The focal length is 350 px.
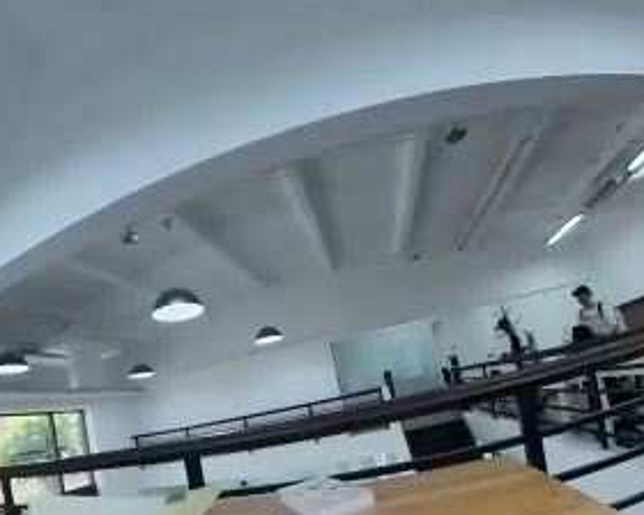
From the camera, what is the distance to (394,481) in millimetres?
859

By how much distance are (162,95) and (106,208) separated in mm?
660

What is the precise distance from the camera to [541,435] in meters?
0.994

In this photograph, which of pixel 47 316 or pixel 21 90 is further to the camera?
pixel 47 316

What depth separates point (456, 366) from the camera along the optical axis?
596.4 cm

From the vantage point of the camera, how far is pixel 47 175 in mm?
1683

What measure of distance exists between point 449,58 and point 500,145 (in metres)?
3.360

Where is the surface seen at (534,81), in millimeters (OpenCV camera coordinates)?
(921, -806, 1415)

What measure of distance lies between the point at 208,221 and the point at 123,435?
5000 mm

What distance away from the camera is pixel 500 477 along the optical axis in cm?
72.8

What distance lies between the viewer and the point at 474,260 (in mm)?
6528

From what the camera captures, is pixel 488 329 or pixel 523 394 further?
pixel 488 329

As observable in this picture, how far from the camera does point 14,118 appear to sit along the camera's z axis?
1939 millimetres

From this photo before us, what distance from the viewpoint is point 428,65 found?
148.3cm

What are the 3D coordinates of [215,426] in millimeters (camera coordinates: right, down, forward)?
(-2058, 3194, 5876)

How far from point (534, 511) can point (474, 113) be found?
61.95 inches

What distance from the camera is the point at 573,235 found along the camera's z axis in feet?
20.726

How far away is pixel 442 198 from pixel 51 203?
493.6 cm

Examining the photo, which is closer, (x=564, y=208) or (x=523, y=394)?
(x=523, y=394)

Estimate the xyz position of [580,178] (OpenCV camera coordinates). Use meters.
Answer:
(3.966, -1.408, 4.929)

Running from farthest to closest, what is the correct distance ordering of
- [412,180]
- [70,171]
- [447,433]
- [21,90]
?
1. [447,433]
2. [412,180]
3. [21,90]
4. [70,171]

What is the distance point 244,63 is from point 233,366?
5677mm

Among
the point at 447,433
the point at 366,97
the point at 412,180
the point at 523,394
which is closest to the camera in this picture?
the point at 523,394
